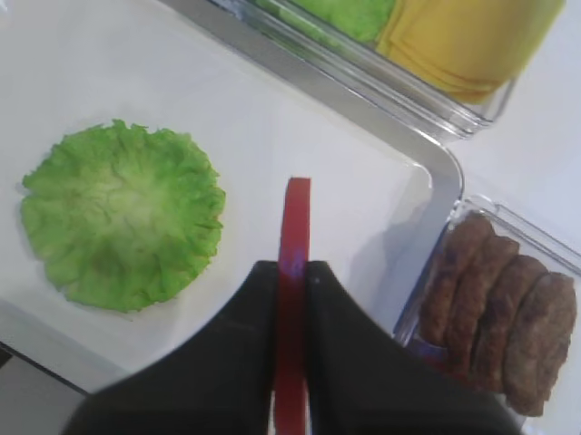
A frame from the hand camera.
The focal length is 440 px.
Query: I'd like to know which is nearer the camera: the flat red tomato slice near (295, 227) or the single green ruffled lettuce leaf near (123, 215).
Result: Pretty sure it's the flat red tomato slice.
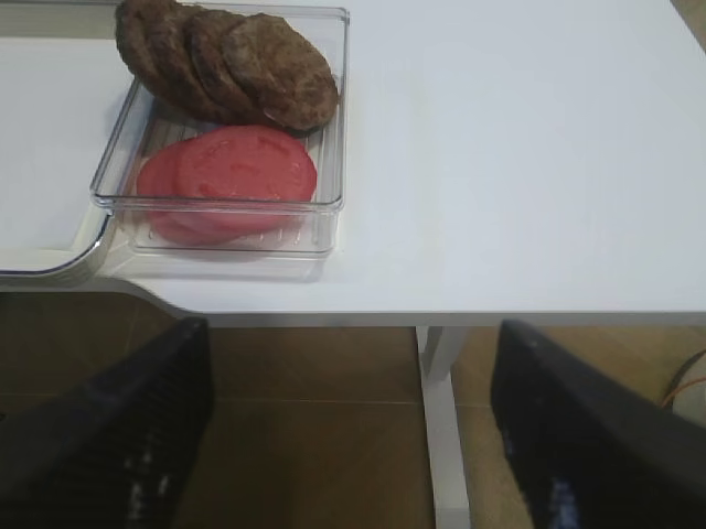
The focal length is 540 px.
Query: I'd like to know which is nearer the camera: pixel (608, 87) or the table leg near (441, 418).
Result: Pretty sure it's pixel (608, 87).
